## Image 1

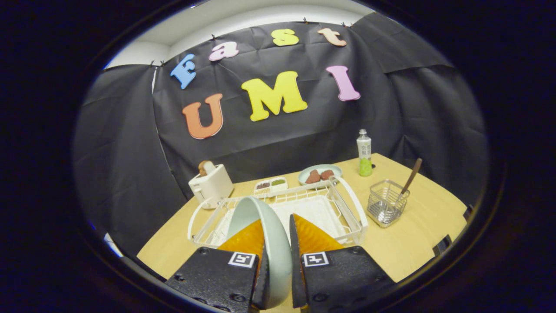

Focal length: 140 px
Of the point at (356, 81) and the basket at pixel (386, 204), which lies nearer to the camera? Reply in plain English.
That would be the basket at pixel (386, 204).
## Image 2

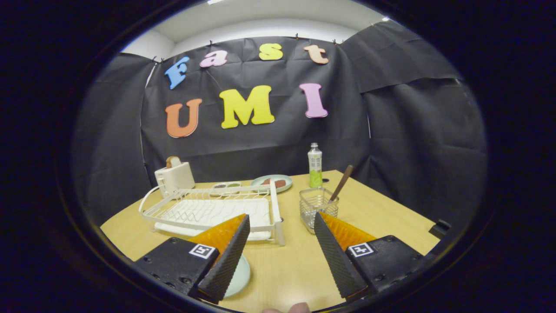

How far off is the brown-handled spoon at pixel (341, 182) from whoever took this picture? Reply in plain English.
Roughly 28.5 cm.
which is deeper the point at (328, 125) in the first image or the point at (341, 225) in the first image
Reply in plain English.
The point at (328, 125) in the first image is the farther one.
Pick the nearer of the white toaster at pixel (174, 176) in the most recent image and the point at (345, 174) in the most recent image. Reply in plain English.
Pretty sure it's the point at (345, 174) in the most recent image.
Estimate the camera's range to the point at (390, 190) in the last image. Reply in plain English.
The camera is 75.7 cm from the point at (390, 190) in the last image.
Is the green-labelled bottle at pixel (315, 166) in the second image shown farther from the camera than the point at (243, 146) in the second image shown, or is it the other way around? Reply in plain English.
The point at (243, 146) in the second image shown, I'd say.
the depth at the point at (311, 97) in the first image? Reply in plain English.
The camera is 75.3 cm from the point at (311, 97) in the first image.
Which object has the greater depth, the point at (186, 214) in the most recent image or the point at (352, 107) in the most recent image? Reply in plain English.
The point at (352, 107) in the most recent image sits farther back.
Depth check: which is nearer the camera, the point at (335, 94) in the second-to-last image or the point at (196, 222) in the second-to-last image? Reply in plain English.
I'd say the point at (196, 222) in the second-to-last image.
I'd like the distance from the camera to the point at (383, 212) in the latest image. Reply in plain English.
Roughly 30.9 cm.
